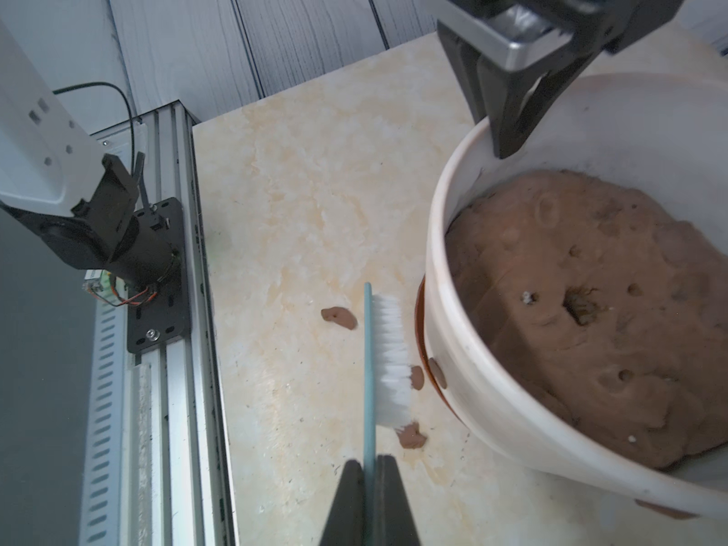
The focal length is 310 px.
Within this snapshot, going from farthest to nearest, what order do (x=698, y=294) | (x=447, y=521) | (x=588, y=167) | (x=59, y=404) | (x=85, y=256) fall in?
(x=59, y=404)
(x=85, y=256)
(x=447, y=521)
(x=588, y=167)
(x=698, y=294)

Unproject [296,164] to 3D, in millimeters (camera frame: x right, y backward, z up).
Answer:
(-94, -431, 139)

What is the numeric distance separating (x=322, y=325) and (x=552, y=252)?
218 mm

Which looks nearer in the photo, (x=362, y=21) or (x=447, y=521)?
(x=447, y=521)

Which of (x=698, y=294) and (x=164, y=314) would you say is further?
(x=164, y=314)

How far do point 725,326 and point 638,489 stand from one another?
0.129 meters

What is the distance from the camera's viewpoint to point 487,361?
0.113m

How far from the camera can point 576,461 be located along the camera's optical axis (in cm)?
10.1

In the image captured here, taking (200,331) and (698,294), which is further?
(200,331)

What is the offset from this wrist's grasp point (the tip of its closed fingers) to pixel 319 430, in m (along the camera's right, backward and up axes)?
(-0.041, -0.185, -0.082)

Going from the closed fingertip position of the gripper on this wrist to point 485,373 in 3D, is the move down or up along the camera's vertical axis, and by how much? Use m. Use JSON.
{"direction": "up", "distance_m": 0.019}

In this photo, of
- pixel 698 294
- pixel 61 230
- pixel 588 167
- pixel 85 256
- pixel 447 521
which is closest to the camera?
pixel 698 294

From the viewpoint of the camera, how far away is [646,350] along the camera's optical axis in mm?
158

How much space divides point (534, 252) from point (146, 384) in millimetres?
381

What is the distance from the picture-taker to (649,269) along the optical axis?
0.578ft

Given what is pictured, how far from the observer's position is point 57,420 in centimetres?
32.1

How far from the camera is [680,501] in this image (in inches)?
3.55

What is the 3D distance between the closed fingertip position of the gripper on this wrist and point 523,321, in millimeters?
121

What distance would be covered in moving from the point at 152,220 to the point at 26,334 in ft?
0.655

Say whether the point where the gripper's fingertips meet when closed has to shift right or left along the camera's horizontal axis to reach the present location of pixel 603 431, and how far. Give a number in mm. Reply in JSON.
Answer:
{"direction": "right", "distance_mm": 117}

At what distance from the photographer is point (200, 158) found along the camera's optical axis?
0.471 m

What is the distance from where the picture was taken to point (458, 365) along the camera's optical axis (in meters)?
0.137

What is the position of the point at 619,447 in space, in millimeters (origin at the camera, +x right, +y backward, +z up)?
(123, -144, -78)

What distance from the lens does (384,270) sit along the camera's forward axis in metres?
0.336

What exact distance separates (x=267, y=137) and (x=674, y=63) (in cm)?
53.7

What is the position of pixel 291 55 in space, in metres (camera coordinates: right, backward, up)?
(-0.131, -0.566, 0.364)

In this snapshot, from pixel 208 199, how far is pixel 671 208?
0.480m
